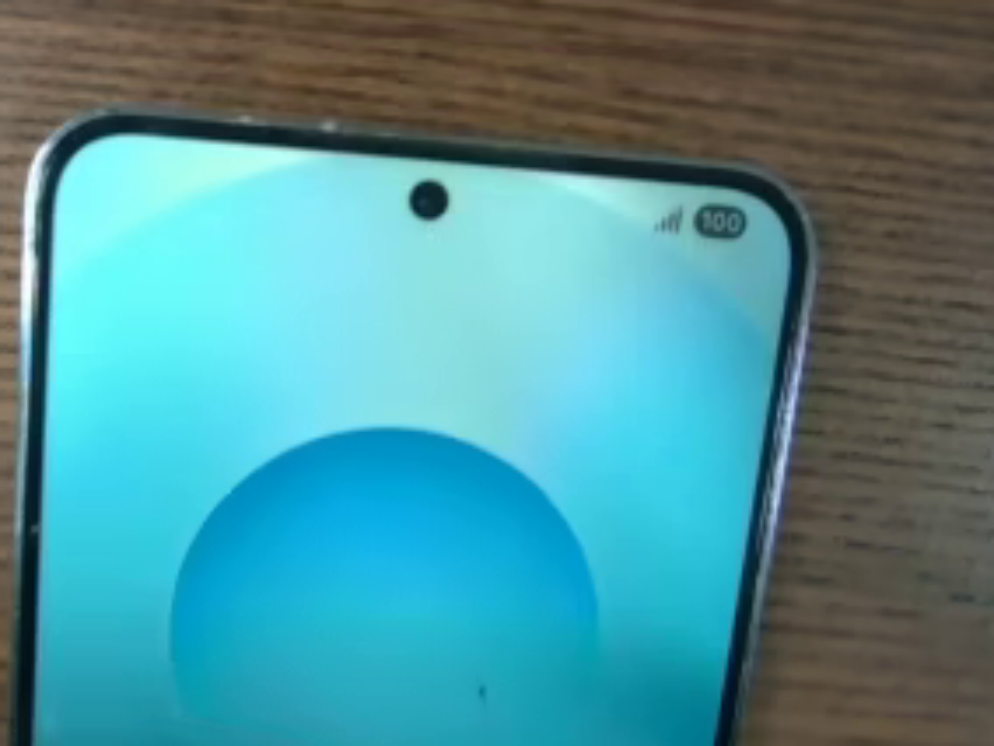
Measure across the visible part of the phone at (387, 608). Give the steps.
True size ≈ 7.4 cm
Endpoints: (20, 594), (754, 622)
Size in the image = √((754 - 20)² + (622 - 594)²) = 735 px
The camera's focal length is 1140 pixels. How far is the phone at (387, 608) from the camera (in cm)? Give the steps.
Distance = focal length × true size / size in the image = 1140 × 7.4 / 735 = 11.5 cm
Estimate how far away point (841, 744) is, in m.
0.12
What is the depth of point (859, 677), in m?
0.12
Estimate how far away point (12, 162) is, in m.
0.11
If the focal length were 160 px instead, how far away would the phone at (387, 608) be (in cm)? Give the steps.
Distance = focal length × true size / size in the image = 160 × 7.4 / 735 = 1.6 cm
